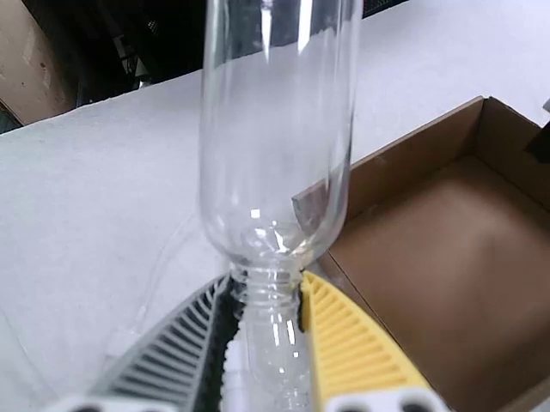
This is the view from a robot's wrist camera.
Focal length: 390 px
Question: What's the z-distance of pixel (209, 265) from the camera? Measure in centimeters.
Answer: Roughly 29.2 centimeters

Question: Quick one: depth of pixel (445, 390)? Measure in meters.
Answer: Roughly 0.215 meters

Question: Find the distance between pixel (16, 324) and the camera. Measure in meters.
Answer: Roughly 0.291 meters

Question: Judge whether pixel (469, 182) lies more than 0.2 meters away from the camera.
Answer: Yes

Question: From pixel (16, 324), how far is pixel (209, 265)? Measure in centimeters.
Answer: Roughly 15.1 centimeters

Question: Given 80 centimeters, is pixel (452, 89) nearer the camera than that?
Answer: Yes

